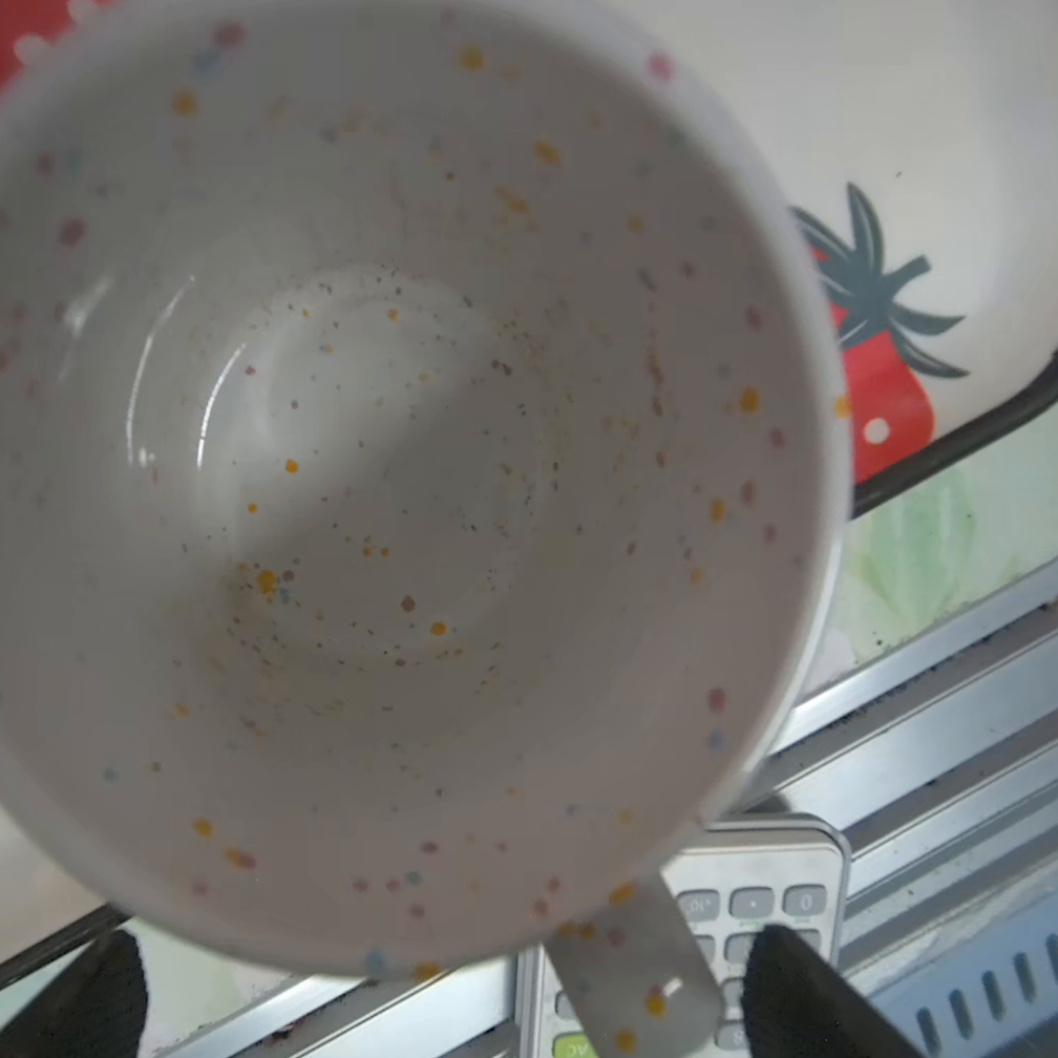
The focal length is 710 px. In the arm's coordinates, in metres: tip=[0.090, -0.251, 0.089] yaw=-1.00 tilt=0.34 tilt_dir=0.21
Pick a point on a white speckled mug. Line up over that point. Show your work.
White speckled mug: at (365, 447)
Where the gripper would land: (402, 746)
Error right in the picture: about -0.007 m
Error up in the picture: about 0.066 m
Picture right, in the arm's axes = (cos(yaw), sin(yaw)) = (cos(-1.00), sin(-1.00)) = (0.540, -0.841)
Picture up, in the arm's axes = (-sin(yaw), cos(yaw)) = (0.841, 0.540)
Move = error right * picture right + error up * picture up = -0.007 * (0.540, -0.841) + 0.066 * (0.841, 0.540) = (0.052, 0.042) m
New position = tip + move = (0.090, -0.251) + (0.052, 0.042) = (0.142, -0.209) m
Length of the move = sqrt(0.052^2 + 0.042^2) = 0.067 m
Lined up before the move (within 0.02 m)? 0.067 >= 0.02, so no
